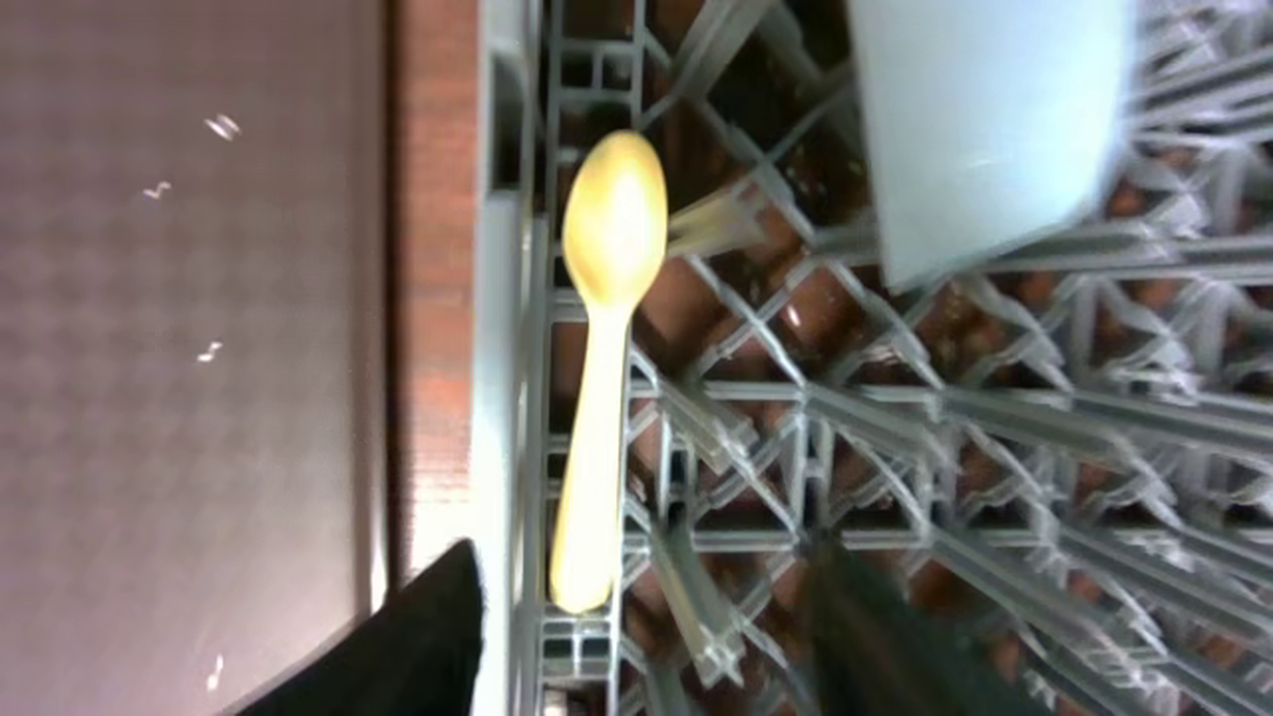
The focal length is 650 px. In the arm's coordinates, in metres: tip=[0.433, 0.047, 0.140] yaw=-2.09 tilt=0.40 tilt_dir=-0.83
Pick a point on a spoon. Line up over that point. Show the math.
Spoon: at (617, 205)
Spot straight below the gripper: (583, 441)
Error right in the image ≈ 0.009 m
Error up in the image ≈ 0.075 m
Image right, in the arm's axes = (cos(yaw), sin(yaw)) = (cos(-2.09), sin(-2.09)) = (-0.496, -0.868)
Image up, in the arm's axes = (-sin(yaw), cos(yaw)) = (0.868, -0.496)
Move = error right × image right + error up × image up = 0.009 × (-0.496, -0.868) + 0.075 × (0.868, -0.496) = (0.061, -0.045) m
New position = tip + move = (0.433, 0.047) + (0.061, -0.045) = (0.494, 0.002) m
Distance to move = √(0.061² + (-0.045)²) = 0.076 m
Already lined up (within 0.02 m)? 0.076 ≥ 0.02, so no
